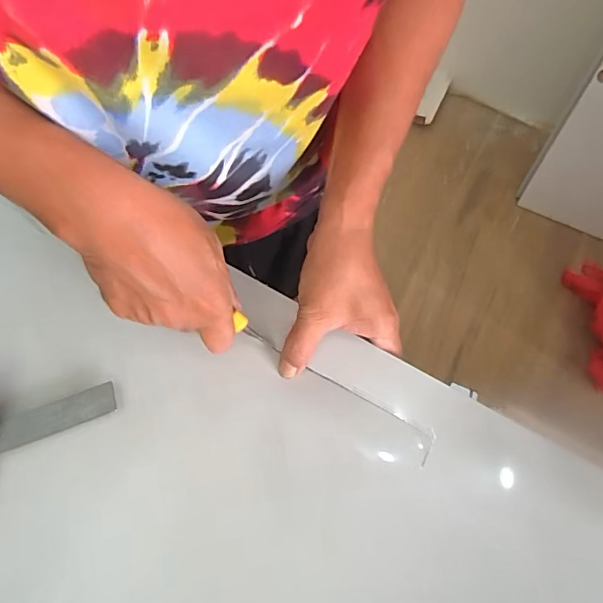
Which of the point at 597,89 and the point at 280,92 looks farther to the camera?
the point at 597,89

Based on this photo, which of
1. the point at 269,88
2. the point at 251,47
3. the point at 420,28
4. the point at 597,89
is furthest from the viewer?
the point at 597,89

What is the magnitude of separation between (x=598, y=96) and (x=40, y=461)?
4.461ft

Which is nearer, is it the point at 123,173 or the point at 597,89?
the point at 123,173

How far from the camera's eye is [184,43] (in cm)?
23.0

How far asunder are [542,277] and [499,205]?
0.886ft

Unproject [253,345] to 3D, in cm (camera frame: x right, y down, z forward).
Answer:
(-3.8, 3.5, 37.2)

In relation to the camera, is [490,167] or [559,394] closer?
[559,394]

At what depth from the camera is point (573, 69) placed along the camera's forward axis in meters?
1.134

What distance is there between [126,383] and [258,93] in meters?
0.230

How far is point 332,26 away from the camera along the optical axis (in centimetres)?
24.2

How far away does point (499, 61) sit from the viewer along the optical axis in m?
1.307

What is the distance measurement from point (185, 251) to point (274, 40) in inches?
5.22

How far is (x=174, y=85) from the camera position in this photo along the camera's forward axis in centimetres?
25.8

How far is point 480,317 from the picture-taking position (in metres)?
1.295

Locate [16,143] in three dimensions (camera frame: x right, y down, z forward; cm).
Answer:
(-15.2, -8.4, 25.4)

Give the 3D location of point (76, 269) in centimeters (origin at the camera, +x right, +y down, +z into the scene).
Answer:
(-17.8, -2.6, 37.7)

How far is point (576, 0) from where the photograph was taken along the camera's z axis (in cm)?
107.8

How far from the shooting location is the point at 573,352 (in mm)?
1222

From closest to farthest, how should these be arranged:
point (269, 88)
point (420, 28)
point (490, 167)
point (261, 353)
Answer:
point (269, 88)
point (420, 28)
point (261, 353)
point (490, 167)

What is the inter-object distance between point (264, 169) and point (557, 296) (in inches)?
47.37

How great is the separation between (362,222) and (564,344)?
1131mm

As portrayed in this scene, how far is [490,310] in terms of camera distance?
129.4 centimetres
